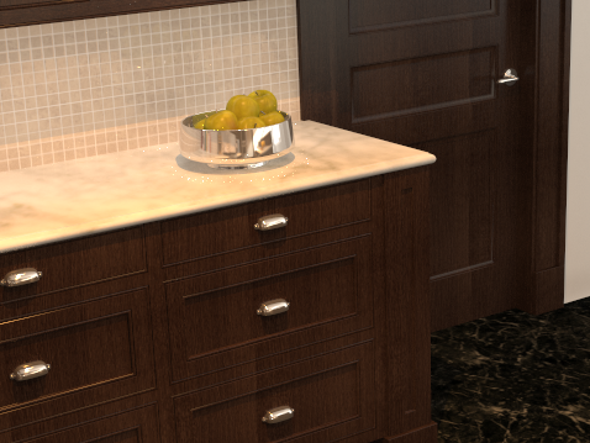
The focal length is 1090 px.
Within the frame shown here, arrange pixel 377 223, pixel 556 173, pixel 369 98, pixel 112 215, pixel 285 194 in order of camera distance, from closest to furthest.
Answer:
pixel 112 215
pixel 285 194
pixel 377 223
pixel 369 98
pixel 556 173

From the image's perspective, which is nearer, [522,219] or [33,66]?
[33,66]

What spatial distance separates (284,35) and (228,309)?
1011 mm

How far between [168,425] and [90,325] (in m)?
0.36

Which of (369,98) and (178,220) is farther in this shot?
(369,98)

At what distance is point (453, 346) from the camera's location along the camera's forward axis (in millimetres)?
4005

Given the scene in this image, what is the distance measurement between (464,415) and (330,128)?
100cm

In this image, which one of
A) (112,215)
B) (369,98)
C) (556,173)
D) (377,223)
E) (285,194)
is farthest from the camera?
(556,173)

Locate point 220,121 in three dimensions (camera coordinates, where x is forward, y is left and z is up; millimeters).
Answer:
(2821, 195, 260)

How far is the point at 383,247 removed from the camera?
301cm

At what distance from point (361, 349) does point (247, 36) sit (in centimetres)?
101

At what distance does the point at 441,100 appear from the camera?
154 inches

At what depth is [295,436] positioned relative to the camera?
2997 mm

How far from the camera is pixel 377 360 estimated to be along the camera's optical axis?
3.09 meters

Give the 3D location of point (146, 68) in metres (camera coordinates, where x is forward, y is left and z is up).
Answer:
(3.16, 0.44, 0.45)

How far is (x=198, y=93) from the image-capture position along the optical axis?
327 centimetres

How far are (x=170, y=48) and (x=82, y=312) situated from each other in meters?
0.97

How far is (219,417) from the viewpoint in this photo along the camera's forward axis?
9.36 feet

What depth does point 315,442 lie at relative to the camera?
3.04m

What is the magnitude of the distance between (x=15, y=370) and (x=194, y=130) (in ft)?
2.58

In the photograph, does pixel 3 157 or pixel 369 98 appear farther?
pixel 369 98

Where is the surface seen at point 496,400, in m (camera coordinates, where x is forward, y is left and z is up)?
(3.59, -0.64, -0.57)

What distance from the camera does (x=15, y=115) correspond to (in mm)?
2976
